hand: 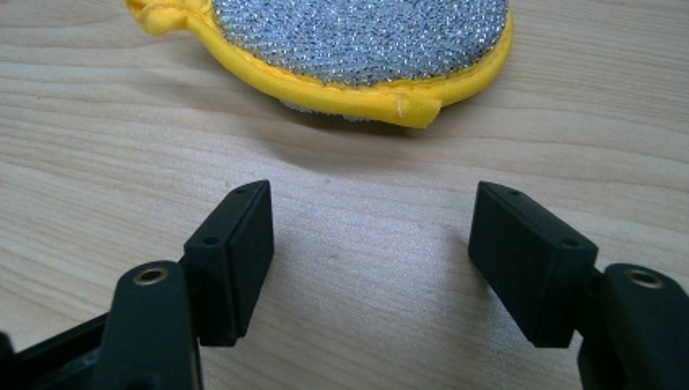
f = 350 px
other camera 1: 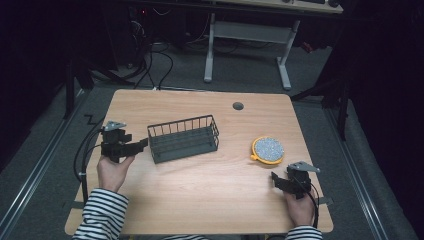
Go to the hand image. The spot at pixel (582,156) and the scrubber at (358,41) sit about 0.089m from each other.
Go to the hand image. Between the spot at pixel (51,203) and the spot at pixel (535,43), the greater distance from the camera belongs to the spot at pixel (535,43).
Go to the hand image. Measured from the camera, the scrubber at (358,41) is 0.112m away.
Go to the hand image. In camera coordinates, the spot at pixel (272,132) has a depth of 0.130m.
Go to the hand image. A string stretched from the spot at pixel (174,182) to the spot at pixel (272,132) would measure 0.038m.
